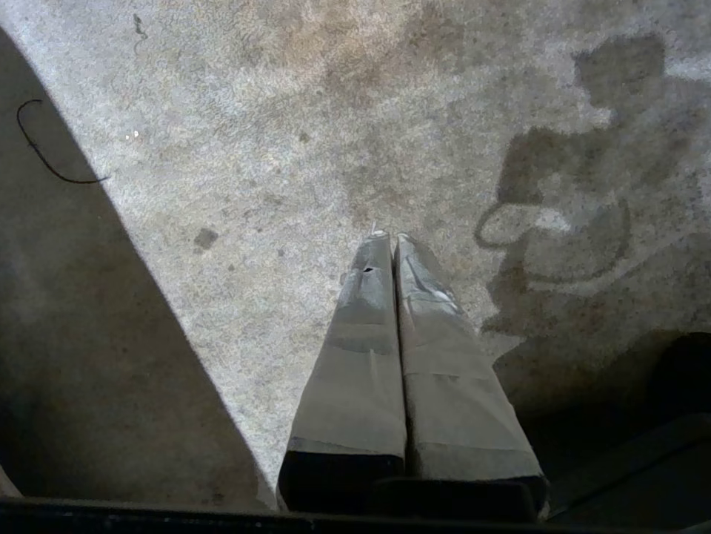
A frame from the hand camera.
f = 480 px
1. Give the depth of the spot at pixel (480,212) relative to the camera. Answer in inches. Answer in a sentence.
Seen from the camera, the spot at pixel (480,212) lies at a depth of 17.6 in.
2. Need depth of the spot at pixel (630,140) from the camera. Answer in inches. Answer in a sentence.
The z-distance from the camera to the spot at pixel (630,140) is 16.6 in.
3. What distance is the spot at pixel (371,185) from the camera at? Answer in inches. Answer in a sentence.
The spot at pixel (371,185) appears at a camera distance of 17.4 in.
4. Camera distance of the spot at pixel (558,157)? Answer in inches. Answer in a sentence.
Along the camera's viewing axis, the spot at pixel (558,157) is 16.8 in out.
